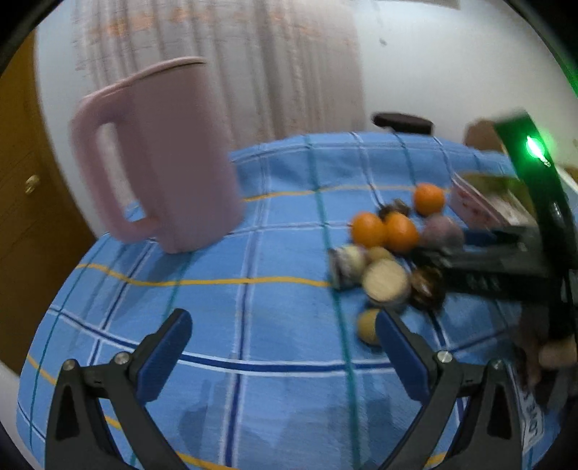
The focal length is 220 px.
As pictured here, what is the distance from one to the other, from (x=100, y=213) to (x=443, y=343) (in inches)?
12.05

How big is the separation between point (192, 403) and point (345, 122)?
222.7cm

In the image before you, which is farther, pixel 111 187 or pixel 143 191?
pixel 143 191

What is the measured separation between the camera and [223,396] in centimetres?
12.1

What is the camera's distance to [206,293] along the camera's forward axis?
19.2 cm

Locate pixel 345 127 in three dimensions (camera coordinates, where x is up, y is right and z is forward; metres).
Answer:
(1.145, 0.598, 1.827)

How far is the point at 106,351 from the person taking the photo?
0.475ft

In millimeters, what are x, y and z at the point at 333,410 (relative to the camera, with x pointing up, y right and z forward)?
(-101, 31, 106)

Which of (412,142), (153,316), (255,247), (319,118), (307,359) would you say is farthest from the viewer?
(319,118)

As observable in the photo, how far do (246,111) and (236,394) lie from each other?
45.78 inches

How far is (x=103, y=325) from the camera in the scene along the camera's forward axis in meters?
0.166

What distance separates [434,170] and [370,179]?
0.393 feet

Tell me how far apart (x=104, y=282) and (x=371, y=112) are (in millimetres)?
2668

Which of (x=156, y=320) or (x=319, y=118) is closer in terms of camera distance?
(x=156, y=320)

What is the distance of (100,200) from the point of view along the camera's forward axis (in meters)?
0.142

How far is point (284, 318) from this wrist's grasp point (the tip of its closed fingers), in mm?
39

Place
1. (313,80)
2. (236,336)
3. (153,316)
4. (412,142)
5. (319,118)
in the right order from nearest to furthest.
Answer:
(236,336) → (153,316) → (412,142) → (313,80) → (319,118)

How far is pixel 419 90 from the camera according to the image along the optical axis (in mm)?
1548

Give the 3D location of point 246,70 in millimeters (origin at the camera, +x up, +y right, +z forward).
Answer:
(876, -178, 827)

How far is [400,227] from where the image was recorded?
0.610 feet

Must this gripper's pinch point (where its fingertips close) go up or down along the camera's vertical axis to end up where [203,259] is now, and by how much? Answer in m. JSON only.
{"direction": "up", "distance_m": 0.022}

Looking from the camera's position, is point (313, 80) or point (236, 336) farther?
point (313, 80)

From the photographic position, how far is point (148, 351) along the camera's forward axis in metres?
0.067

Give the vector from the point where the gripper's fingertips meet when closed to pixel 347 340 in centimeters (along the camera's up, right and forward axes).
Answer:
(-3.1, 4.6, 1.2)

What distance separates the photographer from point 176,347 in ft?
0.282

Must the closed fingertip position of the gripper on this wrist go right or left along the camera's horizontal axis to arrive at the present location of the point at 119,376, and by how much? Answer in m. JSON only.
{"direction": "left", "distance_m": 0.055}

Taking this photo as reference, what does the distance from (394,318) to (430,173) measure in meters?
0.303
